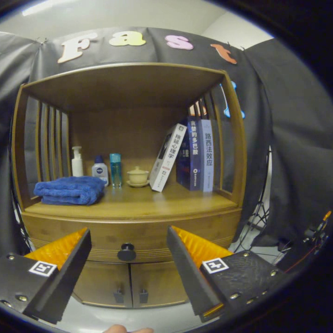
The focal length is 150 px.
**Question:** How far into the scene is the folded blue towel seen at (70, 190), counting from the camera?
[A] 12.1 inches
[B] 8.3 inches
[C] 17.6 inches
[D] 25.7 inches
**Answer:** [A]

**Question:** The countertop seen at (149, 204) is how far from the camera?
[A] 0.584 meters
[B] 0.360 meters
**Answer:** [B]

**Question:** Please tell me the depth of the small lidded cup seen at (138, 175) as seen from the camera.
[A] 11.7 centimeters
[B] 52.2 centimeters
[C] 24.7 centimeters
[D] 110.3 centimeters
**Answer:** [B]

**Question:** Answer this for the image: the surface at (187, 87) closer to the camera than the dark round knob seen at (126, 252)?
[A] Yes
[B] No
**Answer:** [B]

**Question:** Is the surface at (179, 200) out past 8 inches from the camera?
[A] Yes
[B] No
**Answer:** [A]

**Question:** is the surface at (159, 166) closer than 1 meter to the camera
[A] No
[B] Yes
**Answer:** [B]

